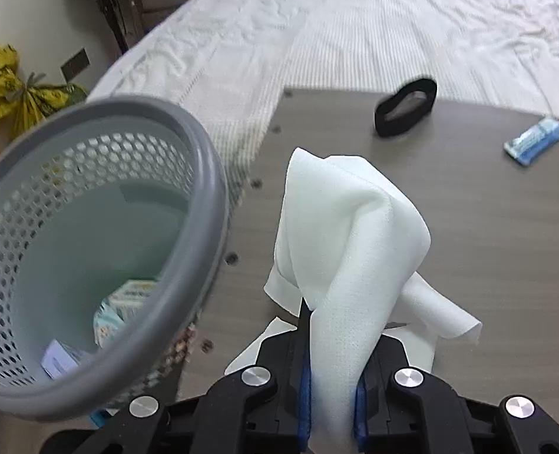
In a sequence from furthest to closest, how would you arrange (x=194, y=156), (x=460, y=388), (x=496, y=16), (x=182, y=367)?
(x=496, y=16) → (x=194, y=156) → (x=182, y=367) → (x=460, y=388)

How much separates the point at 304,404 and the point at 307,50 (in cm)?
54.8

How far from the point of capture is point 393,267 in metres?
0.088

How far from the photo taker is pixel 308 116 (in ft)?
0.912

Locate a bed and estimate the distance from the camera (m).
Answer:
[389, 17], 0.587 m

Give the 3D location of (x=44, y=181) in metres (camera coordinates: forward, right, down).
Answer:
(0.310, -0.241, -0.043)

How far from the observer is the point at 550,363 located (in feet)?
0.462

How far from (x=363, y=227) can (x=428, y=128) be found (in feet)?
0.668

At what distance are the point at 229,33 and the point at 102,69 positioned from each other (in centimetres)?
123.6

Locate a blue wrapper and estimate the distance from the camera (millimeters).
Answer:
(535, 139), 228 millimeters

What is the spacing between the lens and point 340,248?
3.70 inches

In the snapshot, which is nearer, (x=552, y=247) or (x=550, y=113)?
(x=552, y=247)

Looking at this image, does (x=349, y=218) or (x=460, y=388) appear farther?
(x=460, y=388)

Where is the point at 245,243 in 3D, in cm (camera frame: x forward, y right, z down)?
(21.5, -2.0, 1.0)

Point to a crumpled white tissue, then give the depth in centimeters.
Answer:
(352,246), 8.9 centimeters

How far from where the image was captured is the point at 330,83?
459 mm

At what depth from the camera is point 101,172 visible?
33.9 cm

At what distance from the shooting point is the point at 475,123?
0.827 ft

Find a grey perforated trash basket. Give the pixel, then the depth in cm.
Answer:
[65, 257], 35.5 cm

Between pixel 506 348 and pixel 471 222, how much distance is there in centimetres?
8.2

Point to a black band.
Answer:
(405, 108)

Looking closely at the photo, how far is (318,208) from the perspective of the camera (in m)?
0.097
